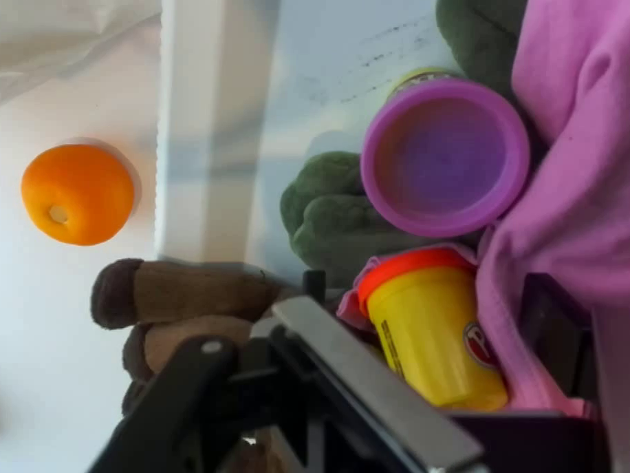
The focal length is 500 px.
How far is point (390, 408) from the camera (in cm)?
8.5
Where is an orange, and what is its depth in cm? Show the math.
Location: (76, 195)
Endpoints: (64, 144), (97, 244)
Span in pixels = √((97 - 64)² + (244 - 144)²) = 105 px
Actual span ≈ 7.6 cm
Distance from the camera = focal length · actual span / span in pixels = 500 · 7.6 / 105 = 36.2 cm
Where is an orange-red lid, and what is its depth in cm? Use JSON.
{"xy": [410, 265], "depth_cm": 18.1}
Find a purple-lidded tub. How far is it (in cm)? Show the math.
Location: (445, 158)
Endpoints: (385, 217), (504, 98)
Span in pixels = √((504 - 385)² + (217 - 98)²) = 168 px
Actual span ≈ 5.1 cm
Distance from the camera = focal length · actual span / span in pixels = 500 · 5.1 / 168 = 15.2 cm
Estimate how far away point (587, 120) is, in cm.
14.6
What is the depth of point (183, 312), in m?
0.227
